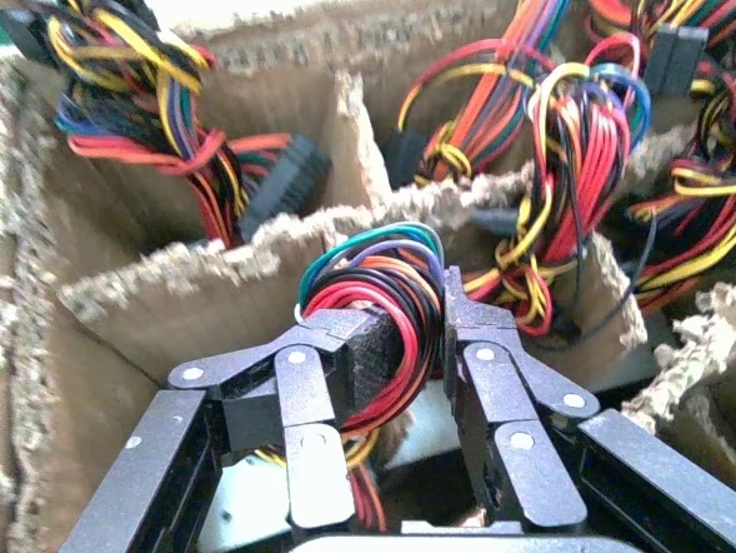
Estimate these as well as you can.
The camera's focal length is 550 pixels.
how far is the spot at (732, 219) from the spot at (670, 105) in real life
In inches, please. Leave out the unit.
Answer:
2.1
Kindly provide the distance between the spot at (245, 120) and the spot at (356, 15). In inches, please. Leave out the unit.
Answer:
2.7
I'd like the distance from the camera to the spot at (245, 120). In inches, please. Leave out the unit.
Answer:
9.9
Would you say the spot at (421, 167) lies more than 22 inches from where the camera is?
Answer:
No.
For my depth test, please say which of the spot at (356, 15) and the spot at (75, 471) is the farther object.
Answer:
spot at (356, 15)
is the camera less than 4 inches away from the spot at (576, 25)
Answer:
No.
